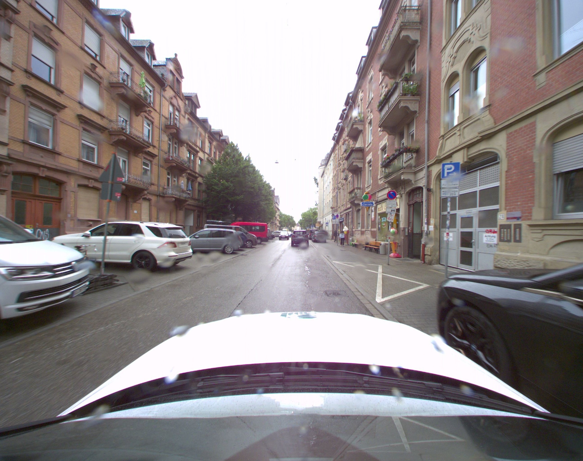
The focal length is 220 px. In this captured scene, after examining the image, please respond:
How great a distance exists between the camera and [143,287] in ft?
19.2

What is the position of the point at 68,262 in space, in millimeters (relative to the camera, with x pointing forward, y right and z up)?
(3870, -4028, -584)

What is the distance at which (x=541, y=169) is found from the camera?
525cm

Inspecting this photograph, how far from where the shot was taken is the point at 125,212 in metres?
17.9

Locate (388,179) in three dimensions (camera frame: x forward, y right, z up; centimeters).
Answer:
(1278, 541, 285)

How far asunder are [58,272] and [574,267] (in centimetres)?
623

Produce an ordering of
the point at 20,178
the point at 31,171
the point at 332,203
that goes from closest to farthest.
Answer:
the point at 31,171 → the point at 20,178 → the point at 332,203

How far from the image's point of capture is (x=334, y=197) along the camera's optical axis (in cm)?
3581

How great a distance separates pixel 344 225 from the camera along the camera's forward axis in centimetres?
2716

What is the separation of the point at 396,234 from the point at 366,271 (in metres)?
6.92

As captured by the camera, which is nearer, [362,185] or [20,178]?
[20,178]

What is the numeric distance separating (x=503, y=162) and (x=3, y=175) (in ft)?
66.2

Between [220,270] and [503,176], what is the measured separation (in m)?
9.56

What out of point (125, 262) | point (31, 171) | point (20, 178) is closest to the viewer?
point (125, 262)

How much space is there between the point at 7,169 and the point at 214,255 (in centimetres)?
1020

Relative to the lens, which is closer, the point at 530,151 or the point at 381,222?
the point at 530,151

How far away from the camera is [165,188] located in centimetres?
2252

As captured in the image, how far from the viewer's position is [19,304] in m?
3.18

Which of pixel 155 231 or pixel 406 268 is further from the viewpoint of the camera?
pixel 406 268

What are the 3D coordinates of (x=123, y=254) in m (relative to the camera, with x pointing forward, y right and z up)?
(7.62, -6.00, -0.85)

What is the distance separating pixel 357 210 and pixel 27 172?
2313 centimetres

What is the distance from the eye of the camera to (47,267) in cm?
355

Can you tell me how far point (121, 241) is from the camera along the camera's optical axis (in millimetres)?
7629
